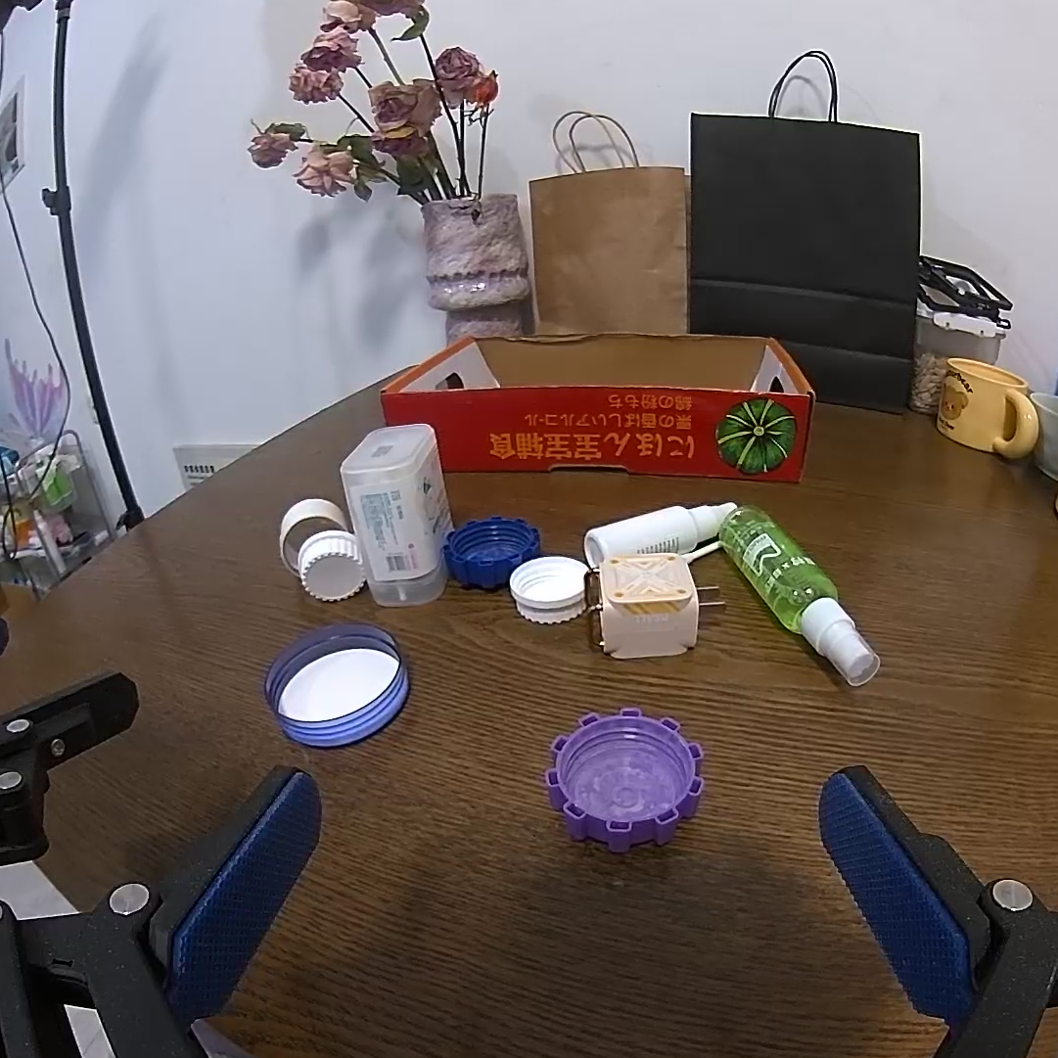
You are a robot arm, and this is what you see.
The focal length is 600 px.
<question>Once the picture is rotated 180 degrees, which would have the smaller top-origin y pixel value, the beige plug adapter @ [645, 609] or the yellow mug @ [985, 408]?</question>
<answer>the beige plug adapter</answer>
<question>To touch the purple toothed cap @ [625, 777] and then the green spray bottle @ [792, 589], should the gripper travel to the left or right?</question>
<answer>right</answer>
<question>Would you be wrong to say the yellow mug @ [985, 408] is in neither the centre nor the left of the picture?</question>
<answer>no</answer>
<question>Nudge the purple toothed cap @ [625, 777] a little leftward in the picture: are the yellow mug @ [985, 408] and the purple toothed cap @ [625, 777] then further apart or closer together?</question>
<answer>further apart</answer>
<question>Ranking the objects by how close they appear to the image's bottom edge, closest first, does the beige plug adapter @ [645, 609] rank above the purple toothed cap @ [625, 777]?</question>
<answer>no</answer>
